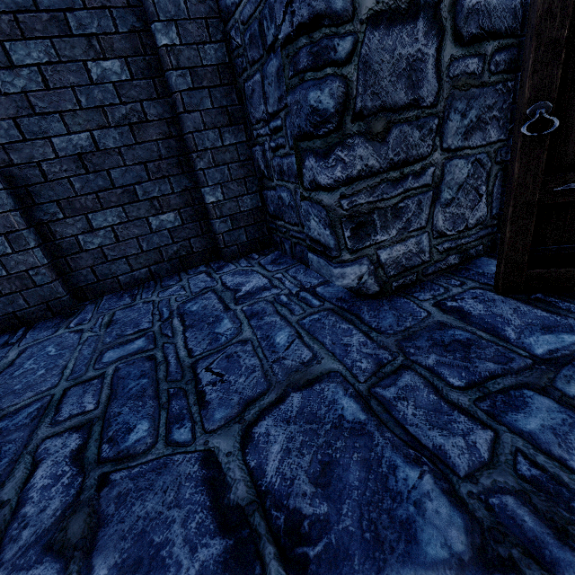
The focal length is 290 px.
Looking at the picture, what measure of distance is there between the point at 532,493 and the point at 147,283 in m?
3.71

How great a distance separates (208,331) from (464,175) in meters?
2.22

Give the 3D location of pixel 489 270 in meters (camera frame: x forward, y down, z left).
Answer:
(2.25, -0.13, -1.58)

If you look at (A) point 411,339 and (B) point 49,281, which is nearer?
(A) point 411,339

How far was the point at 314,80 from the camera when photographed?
5.01ft

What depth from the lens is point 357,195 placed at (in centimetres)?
177

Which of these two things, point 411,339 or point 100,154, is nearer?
point 411,339

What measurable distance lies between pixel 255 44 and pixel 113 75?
1512mm

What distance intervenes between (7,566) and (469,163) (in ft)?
10.3

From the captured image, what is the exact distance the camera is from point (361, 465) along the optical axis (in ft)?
3.64

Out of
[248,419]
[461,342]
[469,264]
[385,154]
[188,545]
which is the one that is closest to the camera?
[188,545]

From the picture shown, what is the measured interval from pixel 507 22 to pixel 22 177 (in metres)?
4.14

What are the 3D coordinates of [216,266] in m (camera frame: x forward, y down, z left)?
(3.64, -0.27, 0.91)

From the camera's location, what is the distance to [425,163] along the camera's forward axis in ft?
6.22

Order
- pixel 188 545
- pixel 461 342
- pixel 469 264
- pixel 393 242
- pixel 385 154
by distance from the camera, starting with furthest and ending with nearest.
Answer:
pixel 469 264, pixel 393 242, pixel 385 154, pixel 461 342, pixel 188 545

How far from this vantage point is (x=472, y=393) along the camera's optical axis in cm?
130

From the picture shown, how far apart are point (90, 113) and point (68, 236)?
4.19 ft

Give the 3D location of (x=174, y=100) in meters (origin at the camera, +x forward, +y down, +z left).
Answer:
(2.98, -1.94, 1.17)

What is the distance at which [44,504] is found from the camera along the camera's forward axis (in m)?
1.22

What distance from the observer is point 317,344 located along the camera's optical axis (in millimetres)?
1833

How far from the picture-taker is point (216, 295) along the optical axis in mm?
2838

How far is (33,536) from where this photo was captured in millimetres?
1107

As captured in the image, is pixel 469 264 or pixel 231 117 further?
pixel 231 117
